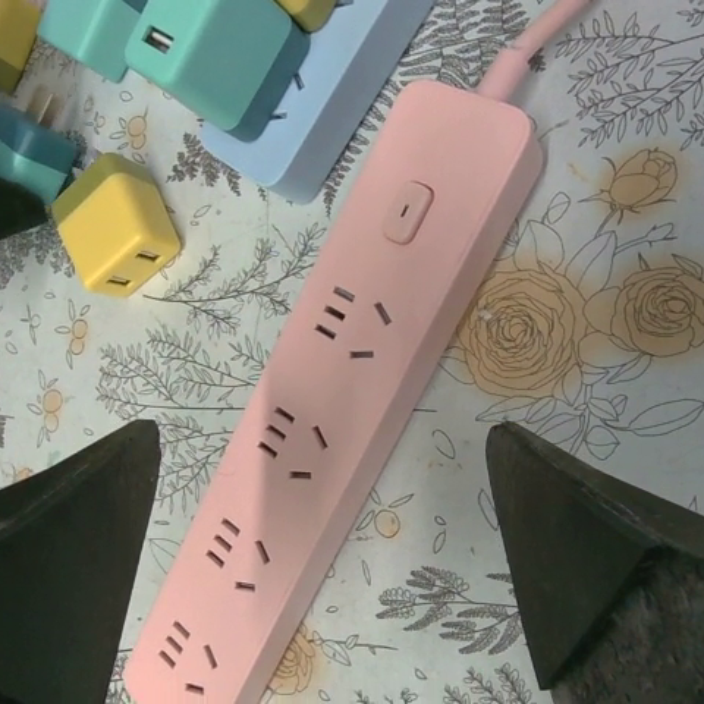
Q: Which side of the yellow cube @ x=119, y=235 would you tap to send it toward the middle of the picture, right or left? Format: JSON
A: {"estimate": "left"}
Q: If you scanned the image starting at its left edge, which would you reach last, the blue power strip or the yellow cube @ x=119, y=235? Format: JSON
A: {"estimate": "the blue power strip"}
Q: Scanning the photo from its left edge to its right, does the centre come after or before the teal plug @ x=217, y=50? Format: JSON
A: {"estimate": "after"}
